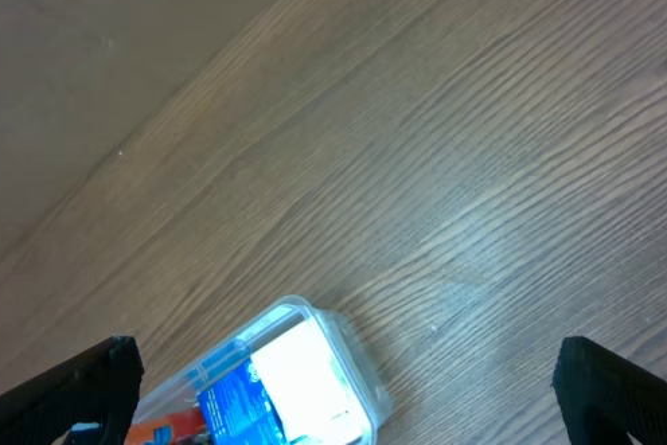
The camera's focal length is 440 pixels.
1. What's the remaining forward stroke to the container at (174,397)?
[1] 23.8 cm [2] 46.1 cm
1
2. The container - up or down from the gripper axis in the wrist image?
[1] up [2] down
2
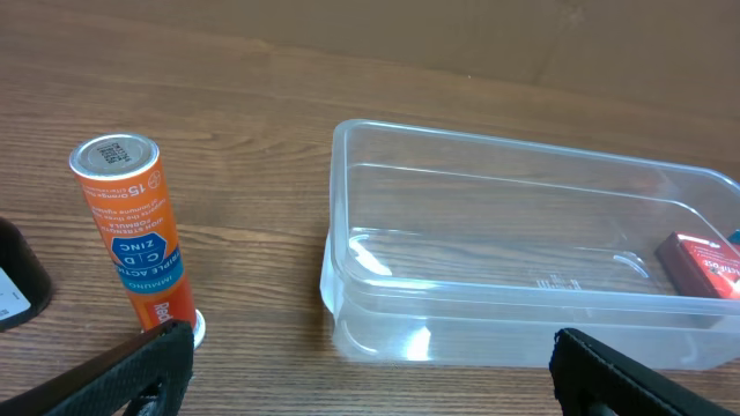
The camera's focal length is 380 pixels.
3. What's the remaining forward stroke to the container at (497,232)?
[1] 5.7 cm [2] 21.2 cm [3] 11.0 cm
2
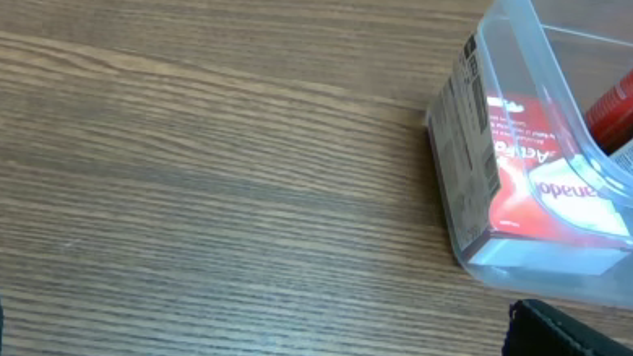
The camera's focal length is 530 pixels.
4. What's the remaining forward stroke to the container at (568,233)?
[1] 17.2 cm [2] 9.7 cm
2
